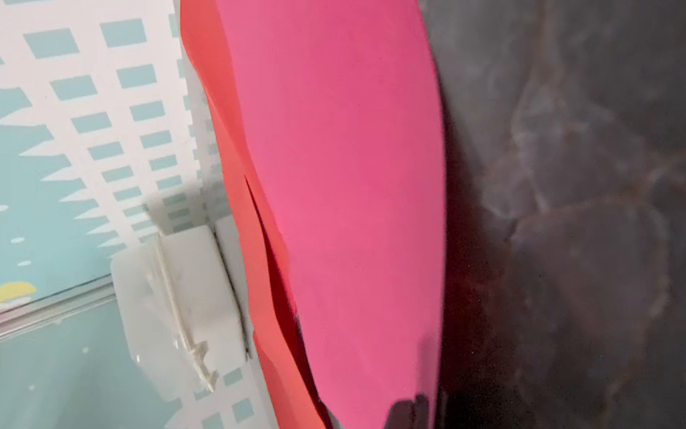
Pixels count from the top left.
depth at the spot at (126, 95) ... 51.1 centimetres
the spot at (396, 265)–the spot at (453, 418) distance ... 2.8 centimetres
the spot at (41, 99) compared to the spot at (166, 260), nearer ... the spot at (41, 99)
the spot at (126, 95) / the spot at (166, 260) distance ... 24.8 centimetres
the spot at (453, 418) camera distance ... 9.0 centimetres
